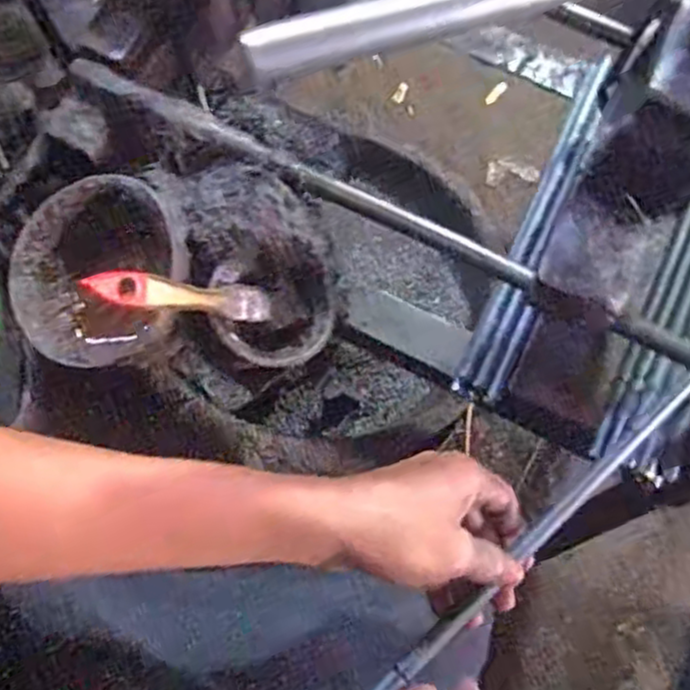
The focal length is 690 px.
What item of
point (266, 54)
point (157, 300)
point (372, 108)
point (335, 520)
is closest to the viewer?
point (266, 54)

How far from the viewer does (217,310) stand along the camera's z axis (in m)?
0.45

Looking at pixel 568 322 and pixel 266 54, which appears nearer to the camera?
pixel 266 54

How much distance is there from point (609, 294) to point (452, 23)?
220mm

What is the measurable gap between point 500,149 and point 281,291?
3.103ft

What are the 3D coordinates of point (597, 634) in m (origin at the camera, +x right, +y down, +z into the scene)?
(0.393, 0.451, 1.070)

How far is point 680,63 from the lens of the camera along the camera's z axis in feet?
1.17

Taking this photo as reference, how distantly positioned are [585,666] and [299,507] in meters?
0.93

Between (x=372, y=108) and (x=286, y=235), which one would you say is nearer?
(x=286, y=235)

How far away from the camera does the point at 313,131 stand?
590 millimetres

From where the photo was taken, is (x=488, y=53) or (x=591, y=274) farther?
(x=488, y=53)

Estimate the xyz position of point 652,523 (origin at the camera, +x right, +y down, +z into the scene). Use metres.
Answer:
(0.497, 0.289, 1.111)

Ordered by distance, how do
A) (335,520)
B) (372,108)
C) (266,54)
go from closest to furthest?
(266,54) < (335,520) < (372,108)

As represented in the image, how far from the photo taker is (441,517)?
0.36 metres

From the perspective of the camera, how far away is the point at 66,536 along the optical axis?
0.32 meters

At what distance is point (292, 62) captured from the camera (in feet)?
0.81

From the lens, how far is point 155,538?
0.33 m

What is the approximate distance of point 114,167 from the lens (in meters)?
0.47

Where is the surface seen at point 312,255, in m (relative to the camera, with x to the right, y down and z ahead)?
(-0.023, -0.062, 0.472)

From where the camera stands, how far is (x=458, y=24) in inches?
10.01

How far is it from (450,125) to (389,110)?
119 mm

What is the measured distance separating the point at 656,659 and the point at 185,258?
97.6 centimetres

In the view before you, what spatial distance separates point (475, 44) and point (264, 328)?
323 millimetres
